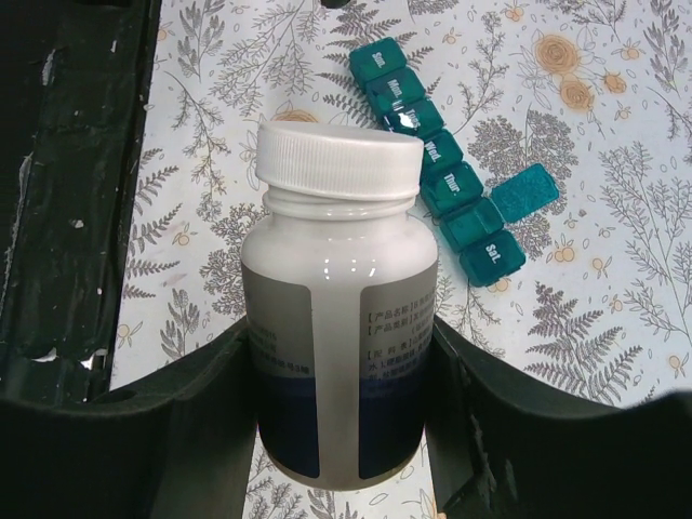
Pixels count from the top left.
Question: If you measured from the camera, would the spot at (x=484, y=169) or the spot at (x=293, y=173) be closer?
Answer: The spot at (x=293, y=173) is nearer.

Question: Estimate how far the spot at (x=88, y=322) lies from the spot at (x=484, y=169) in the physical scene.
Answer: About 0.309 meters.

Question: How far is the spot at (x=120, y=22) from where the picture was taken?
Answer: 0.340 meters, roughly.

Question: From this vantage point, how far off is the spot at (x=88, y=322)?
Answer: Looks like 0.285 meters.

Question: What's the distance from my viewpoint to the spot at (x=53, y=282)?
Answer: Around 0.290 meters.

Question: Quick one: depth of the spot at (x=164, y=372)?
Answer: Roughly 0.089 meters from the viewpoint.

